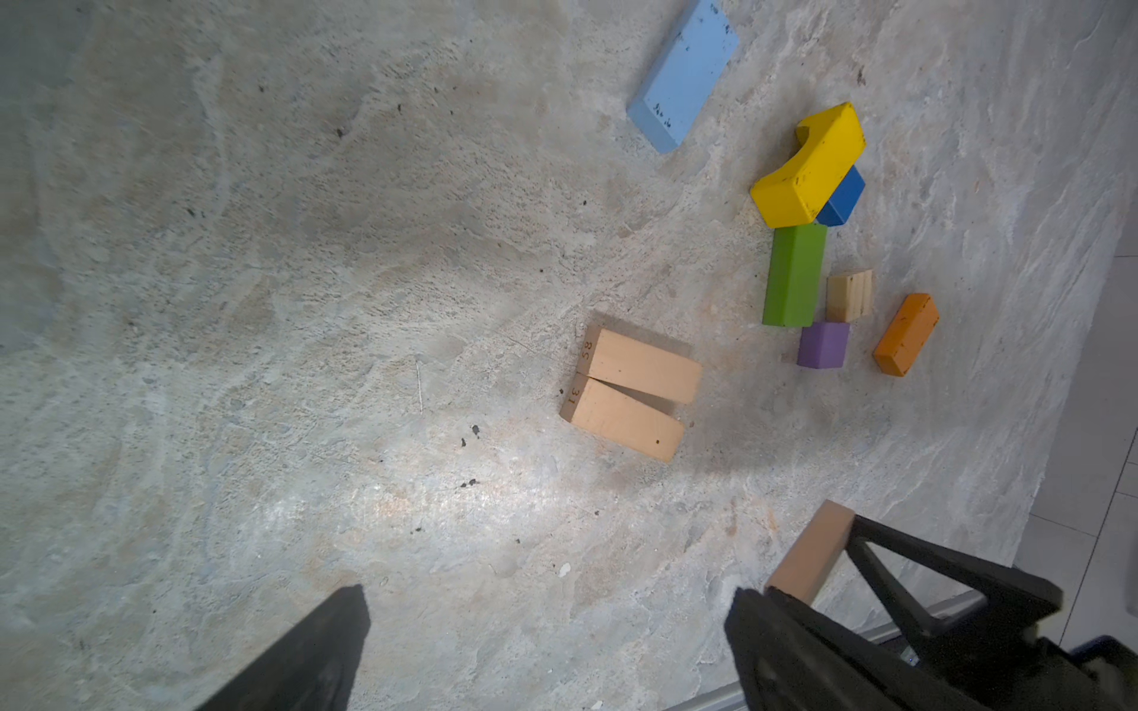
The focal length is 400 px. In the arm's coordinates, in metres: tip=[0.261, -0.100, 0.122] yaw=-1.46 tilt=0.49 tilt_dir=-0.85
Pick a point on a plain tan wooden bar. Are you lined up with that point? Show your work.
Plain tan wooden bar: pixel (622, 361)
Going straight down, the gripper lands at: (450, 446)
Error right in the image ≈ 0.089 m
Error up in the image ≈ 0.036 m
Image right, in the arm's axes = (cos(yaw), sin(yaw)) = (cos(-1.46), sin(-1.46)) = (0.111, -0.994)
Image up, in the arm's axes = (-sin(yaw), cos(yaw)) = (0.994, 0.111)
Move = error right × image right + error up × image up = 0.089 × (0.111, -0.994) + 0.036 × (0.994, 0.111) = (0.046, -0.084) m
Goal = tip + move = (0.261, -0.100) + (0.046, -0.084) = (0.307, -0.184) m
Distance to move = √(0.046² + (-0.084)²) = 0.096 m
Lined up (within 0.02 m)? 0.096 ≥ 0.02, so no
